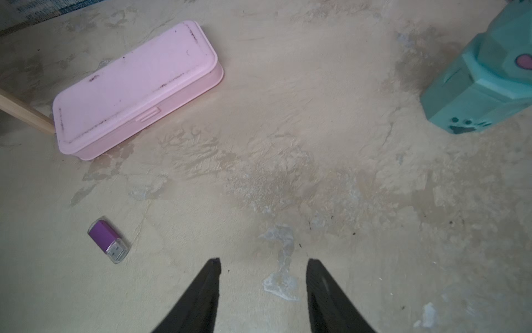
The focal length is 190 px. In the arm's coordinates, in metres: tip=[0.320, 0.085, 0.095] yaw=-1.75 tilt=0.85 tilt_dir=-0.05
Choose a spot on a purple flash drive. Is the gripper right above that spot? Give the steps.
Purple flash drive: at (102, 234)
Where the gripper would land: (276, 260)
Error right in the image ≈ -0.180 m
Error up in the image ≈ 0.020 m
Image right, in the arm's axes = (cos(yaw), sin(yaw)) = (cos(-1.75), sin(-1.75)) = (-0.178, -0.984)
Image up, in the arm's axes = (-sin(yaw), cos(yaw)) = (0.984, -0.178)
Move = error right · image right + error up · image up = -0.180 · (-0.178, -0.984) + 0.020 · (0.984, -0.178) = (0.052, 0.174) m
Goal = tip + move = (0.320, 0.085) + (0.052, 0.174) = (0.372, 0.259) m
Length of the move = √(0.052² + 0.174²) = 0.182 m
Lined up (within 0.02 m)? 0.182 ≥ 0.02, so no
